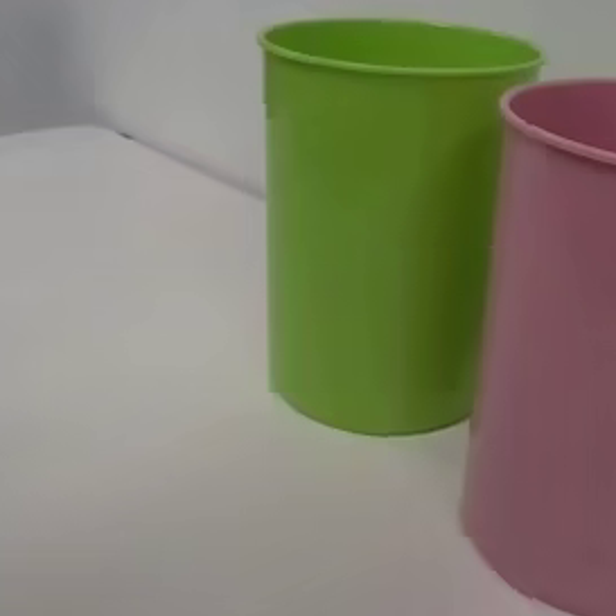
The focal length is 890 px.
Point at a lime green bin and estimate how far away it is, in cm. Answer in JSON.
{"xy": [384, 174], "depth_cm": 46.5}
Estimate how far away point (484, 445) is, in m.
0.438
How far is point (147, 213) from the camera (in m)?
0.871
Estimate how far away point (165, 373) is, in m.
0.607
